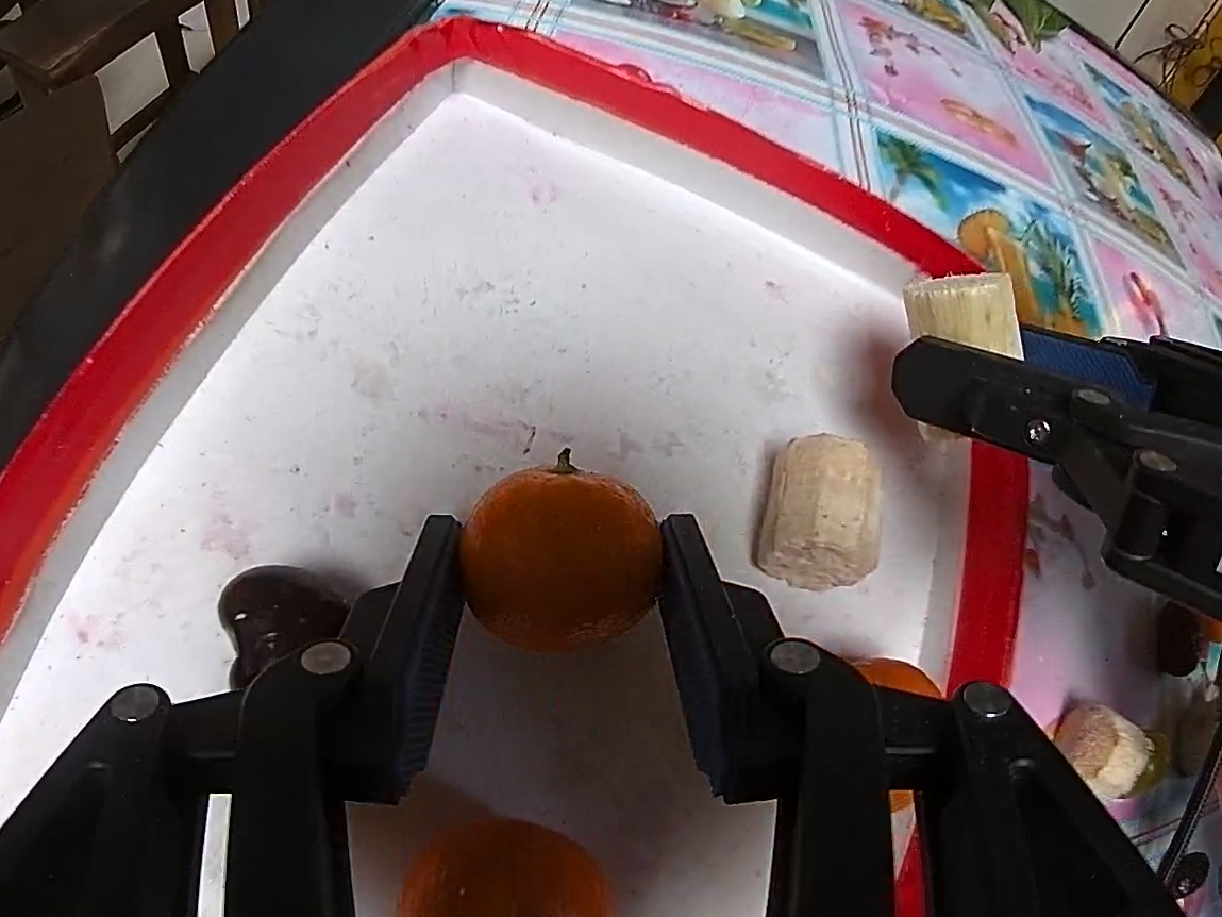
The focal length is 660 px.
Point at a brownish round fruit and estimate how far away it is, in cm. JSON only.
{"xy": [558, 548], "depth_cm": 10.3}
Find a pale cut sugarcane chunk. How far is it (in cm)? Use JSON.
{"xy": [818, 538], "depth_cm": 12.5}
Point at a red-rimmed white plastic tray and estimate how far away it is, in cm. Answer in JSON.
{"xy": [505, 250], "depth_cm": 17.6}
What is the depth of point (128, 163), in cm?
18.1
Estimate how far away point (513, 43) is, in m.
0.188
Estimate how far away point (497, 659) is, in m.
0.123
